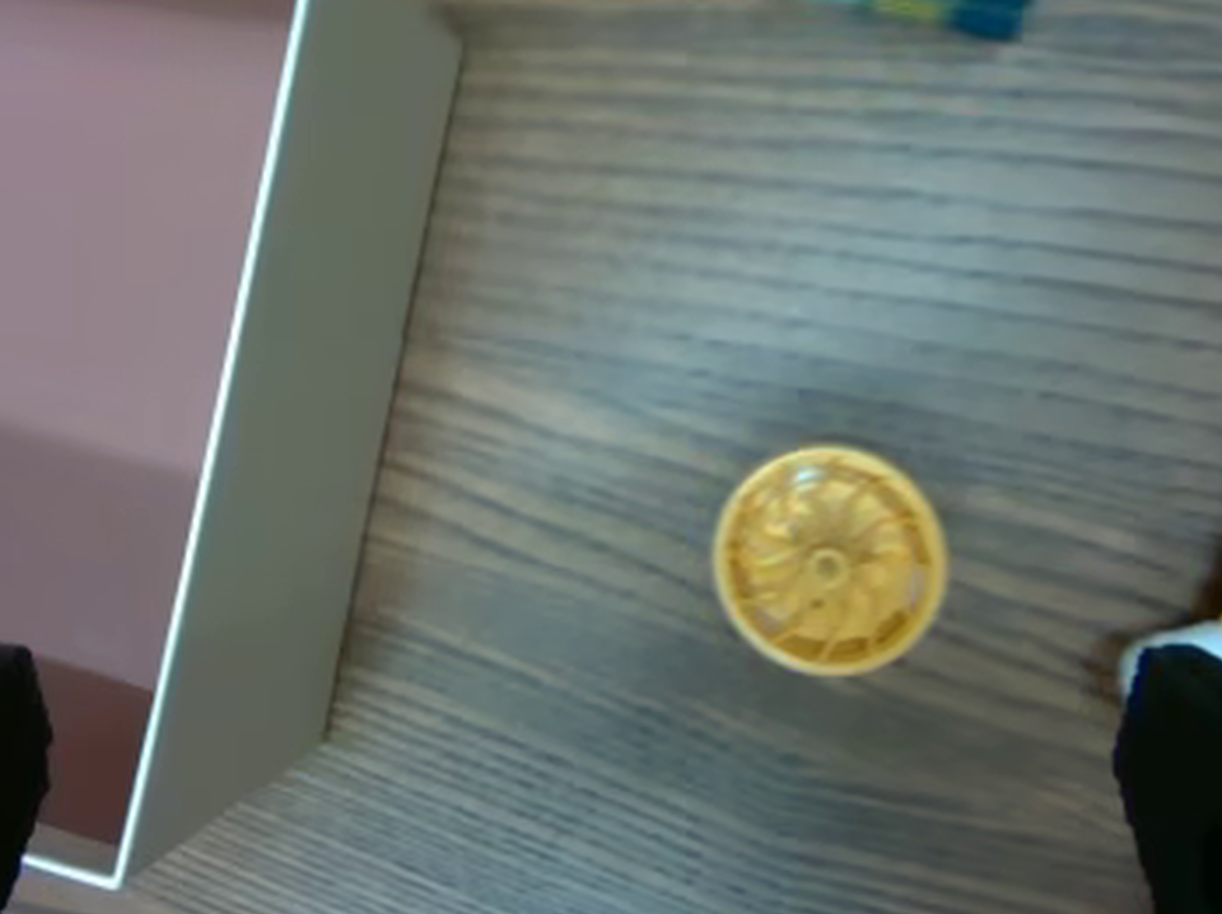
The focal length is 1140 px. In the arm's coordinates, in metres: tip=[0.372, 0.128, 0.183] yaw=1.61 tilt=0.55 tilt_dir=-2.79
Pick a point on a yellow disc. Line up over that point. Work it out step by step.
Yellow disc: at (828, 537)
Spot straight below the gripper: (713, 506)
Error right in the image ≈ 0.027 m
Error up in the image ≈ -0.005 m
Image right, in the arm's axes = (cos(yaw), sin(yaw)) = (cos(1.61), sin(1.61)) = (-0.039, 0.999)
Image up, in the arm's axes = (-sin(yaw), cos(yaw)) = (-0.999, -0.039)
Move = error right × image right + error up × image up = 0.027 × (-0.039, 0.999) + (-0.005) × (-0.999, -0.039) = (0.004, 0.027) m
Target = tip + move = (0.372, 0.128) + (0.004, 0.027) = (0.376, 0.155) m
Length of the move = √(0.004² + 0.027²) = 0.027 m
Lined up already (within 0.02 m)? 0.027 ≥ 0.02, so no
